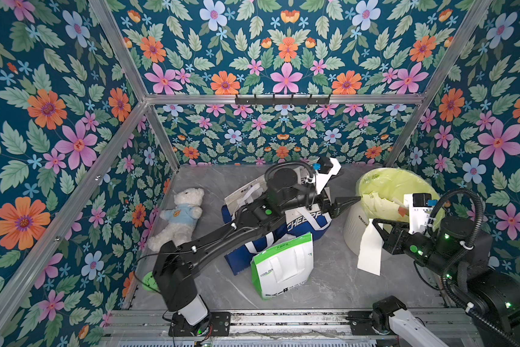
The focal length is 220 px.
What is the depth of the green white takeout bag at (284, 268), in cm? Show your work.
True size ≈ 20.6 cm
Edges: (255, 280), (313, 256)
Apparent size = √((313 − 255)² + (280 − 256)²) = 63 px
Distance = focal length × true size ÷ apparent size = 220 × 20.6 ÷ 63 = 71.9 cm
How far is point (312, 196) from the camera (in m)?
0.559
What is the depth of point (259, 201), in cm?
57.5
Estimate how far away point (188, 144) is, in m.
1.155
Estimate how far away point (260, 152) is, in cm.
120.1
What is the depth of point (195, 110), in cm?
100.3
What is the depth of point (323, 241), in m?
0.956
